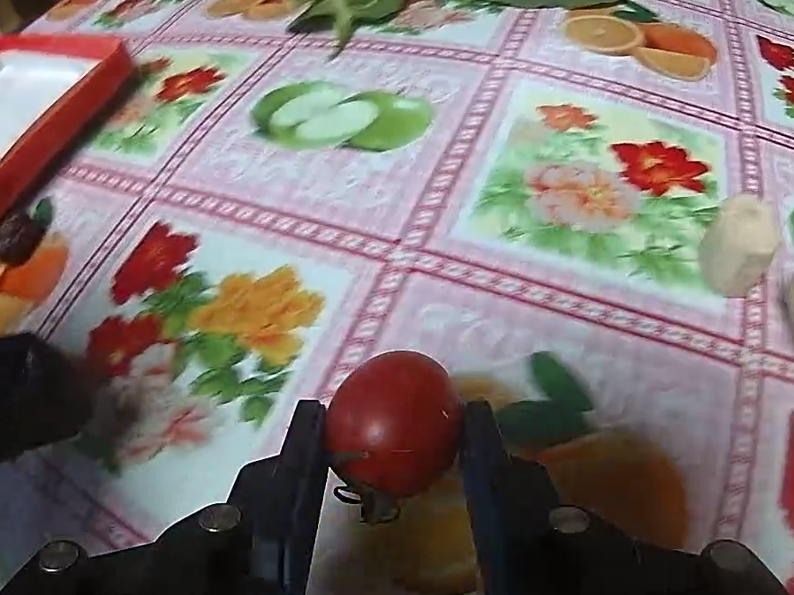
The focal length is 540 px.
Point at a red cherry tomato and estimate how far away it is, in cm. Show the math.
Position in the image: (397, 434)
Edge pixels: (332, 466), (458, 395)
Size in the image = sqrt((458 - 332)**2 + (466 - 395)**2) = 145 px
Real size ~ 3.0 cm
Depth = focal length * real size / size in the image = 540 * 3.0 / 145 = 11.2 cm
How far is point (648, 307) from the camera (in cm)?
15.9
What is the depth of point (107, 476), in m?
0.147
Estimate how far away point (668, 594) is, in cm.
6.1
